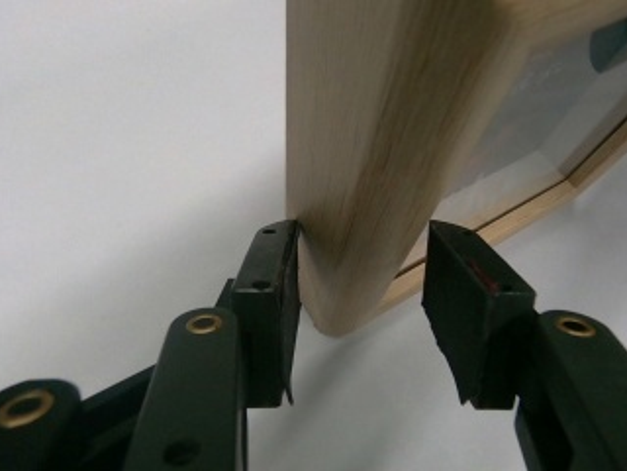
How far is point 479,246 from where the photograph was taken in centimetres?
8.5

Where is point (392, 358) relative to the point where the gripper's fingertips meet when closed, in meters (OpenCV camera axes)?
(0.014, 0.033, 0.026)

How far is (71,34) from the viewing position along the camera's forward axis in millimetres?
195

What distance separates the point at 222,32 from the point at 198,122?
0.057m

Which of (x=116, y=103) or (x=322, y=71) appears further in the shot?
(x=116, y=103)

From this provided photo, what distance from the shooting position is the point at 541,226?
0.168m

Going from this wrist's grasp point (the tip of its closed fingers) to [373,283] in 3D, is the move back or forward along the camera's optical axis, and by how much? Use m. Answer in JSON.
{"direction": "back", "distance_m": 0.022}

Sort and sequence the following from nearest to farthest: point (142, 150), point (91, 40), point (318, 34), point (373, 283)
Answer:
point (318, 34)
point (373, 283)
point (142, 150)
point (91, 40)

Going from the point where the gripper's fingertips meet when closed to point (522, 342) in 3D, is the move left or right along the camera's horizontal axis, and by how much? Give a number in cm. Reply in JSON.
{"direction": "right", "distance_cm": 2.4}

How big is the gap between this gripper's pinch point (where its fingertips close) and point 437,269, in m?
0.027

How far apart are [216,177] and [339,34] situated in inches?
4.42

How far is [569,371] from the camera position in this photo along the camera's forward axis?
0.056 meters

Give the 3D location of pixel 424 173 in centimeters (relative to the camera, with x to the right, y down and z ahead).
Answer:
(1.6, -0.9, 6.3)

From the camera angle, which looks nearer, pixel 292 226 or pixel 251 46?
pixel 292 226

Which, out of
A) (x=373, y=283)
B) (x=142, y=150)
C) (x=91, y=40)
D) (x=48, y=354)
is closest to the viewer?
(x=373, y=283)

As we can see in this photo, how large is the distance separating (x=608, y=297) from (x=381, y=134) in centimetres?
14.4

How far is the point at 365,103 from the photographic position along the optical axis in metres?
0.061

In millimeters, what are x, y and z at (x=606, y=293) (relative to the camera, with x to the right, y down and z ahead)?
(110, 22, 157)

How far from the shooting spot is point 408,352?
141mm

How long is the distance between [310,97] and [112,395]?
0.059 meters

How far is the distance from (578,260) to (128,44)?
0.702 ft

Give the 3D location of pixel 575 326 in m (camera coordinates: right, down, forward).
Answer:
(0.042, 0.015, 0.067)

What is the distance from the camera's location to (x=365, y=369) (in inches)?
5.38

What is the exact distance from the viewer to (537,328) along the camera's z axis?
67 millimetres

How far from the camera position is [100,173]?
0.162 metres

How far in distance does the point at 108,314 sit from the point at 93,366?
1.6 centimetres
